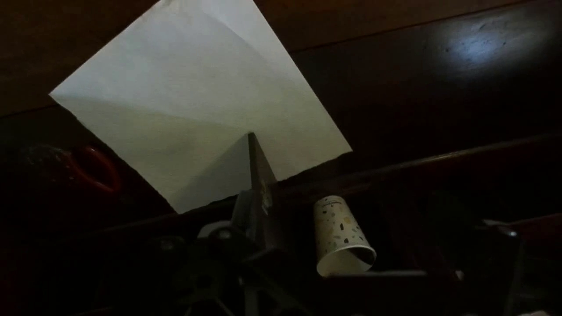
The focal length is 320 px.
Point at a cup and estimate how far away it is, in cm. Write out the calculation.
Position in the image: (346, 253)
Edges: (315, 237), (363, 234)
Apparent span = √((363 − 315)² + (237 − 234)²) = 48 px
True span ≈ 7.2 cm
Distance from the camera = focal length × true span / apparent span = 320 × 7.2 / 48 = 48.0 cm
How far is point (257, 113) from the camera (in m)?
0.424
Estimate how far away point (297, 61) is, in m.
0.382
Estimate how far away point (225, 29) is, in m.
0.349
